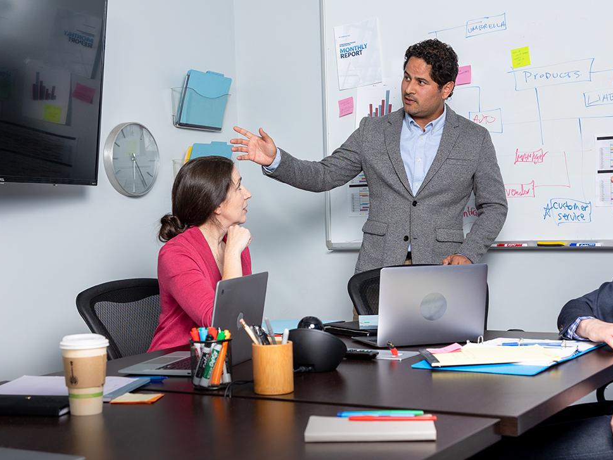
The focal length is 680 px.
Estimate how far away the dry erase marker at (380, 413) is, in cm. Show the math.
Edges: (337, 413), (423, 412)
Real size across the view ≈ 13.6 cm
Size in the image = √((423 − 337)² + (413 − 412)²) = 86 px
Depth = focal length × real size ÷ size in the image = 680 × 13.6 ÷ 86 = 107.5 cm
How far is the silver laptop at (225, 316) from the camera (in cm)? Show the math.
Edges: (152, 374), (266, 272)
Real size across the view ≈ 35.4 cm
Size in the image = √((266 − 152)² + (374 − 272)²) = 153 px
Depth = focal length × real size ÷ size in the image = 680 × 35.4 ÷ 153 = 157.3 cm
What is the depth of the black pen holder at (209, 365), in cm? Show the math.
Edges: (211, 341), (211, 389)
Real size across the view ≈ 9.7 cm
Size in the image = 389 − 341 = 48 px
Depth = focal length × real size ÷ size in the image = 680 × 9.7 ÷ 48 = 137.4 cm
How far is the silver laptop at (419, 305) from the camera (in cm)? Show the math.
Edges: (378, 305), (486, 305)
Real size across the view ≈ 28.1 cm
Size in the image = 486 − 378 = 108 px
Depth = focal length × real size ÷ size in the image = 680 × 28.1 ÷ 108 = 176.9 cm
